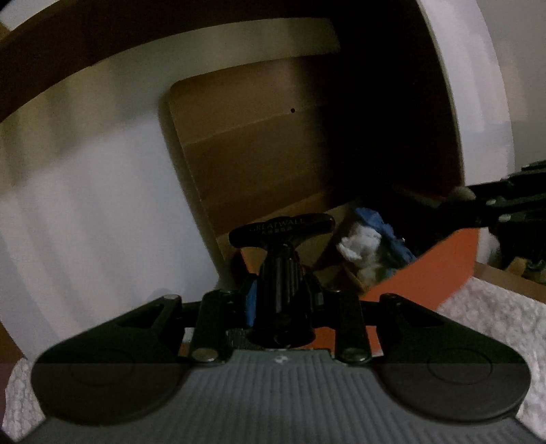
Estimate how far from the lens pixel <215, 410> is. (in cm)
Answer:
4.1 cm
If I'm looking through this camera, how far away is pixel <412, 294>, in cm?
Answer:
23.9 cm
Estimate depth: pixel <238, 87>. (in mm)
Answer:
332 mm
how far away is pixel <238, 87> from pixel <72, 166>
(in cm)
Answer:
27.0 cm
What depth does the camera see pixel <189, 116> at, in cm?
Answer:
31.6 cm
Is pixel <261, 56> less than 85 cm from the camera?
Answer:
yes
